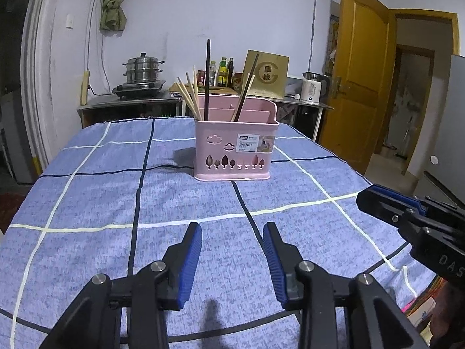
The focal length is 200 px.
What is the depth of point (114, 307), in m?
0.058
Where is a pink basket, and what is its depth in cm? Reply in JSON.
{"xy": [231, 150], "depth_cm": 35.1}
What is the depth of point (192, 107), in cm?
30.6
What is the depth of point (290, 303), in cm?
6.4
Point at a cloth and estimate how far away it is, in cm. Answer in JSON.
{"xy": [74, 229], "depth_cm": 21.5}
